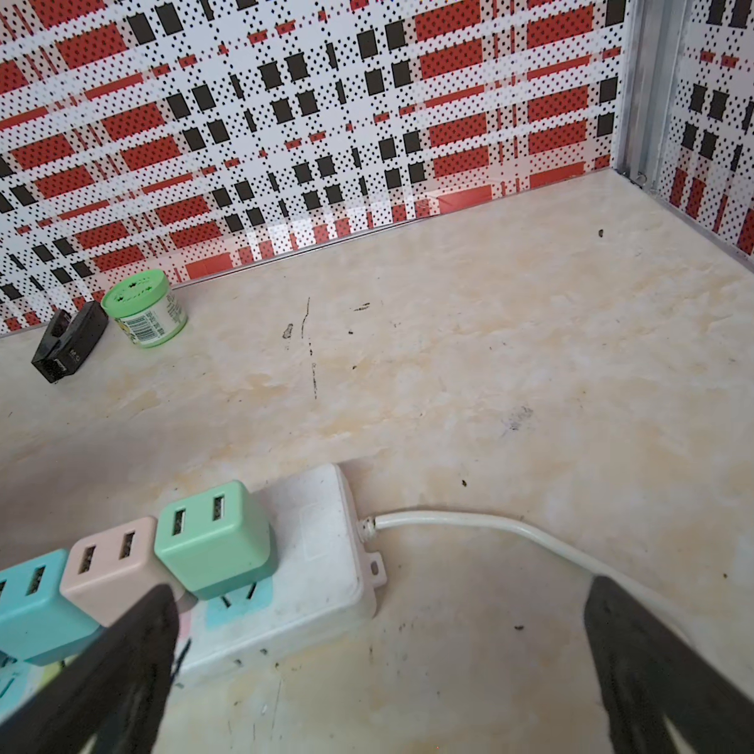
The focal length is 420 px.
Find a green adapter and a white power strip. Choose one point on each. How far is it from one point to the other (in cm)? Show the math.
Green adapter: pixel (215, 545), depth ≈ 18.6 cm
White power strip: pixel (249, 626), depth ≈ 19.8 cm
Gap in the image plane ≈ 4.2 cm
Depth gap = 19.8 − 18.6 = 1.2 cm
Straight-line distance = √(gap in the image plane² + depth gap²) = √(4.2² + 1.2²) = 4.4 cm
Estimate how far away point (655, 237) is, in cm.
37.3
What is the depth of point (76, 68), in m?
0.442
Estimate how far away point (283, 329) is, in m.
0.416
